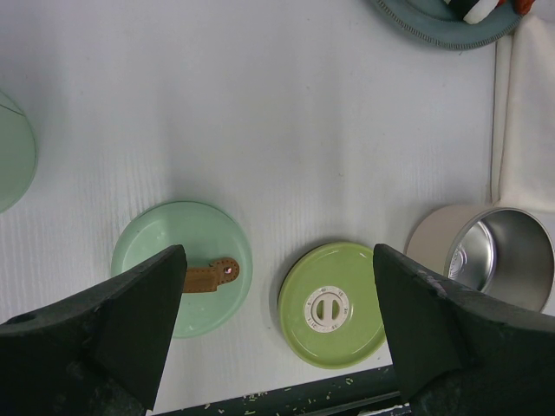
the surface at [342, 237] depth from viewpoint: 311 mm
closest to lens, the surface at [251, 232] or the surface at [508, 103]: the surface at [251, 232]
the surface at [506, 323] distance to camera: 64 mm
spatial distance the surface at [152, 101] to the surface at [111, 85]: 31 mm
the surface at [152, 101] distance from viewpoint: 261 mm
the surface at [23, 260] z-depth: 245 mm
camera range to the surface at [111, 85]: 253 mm
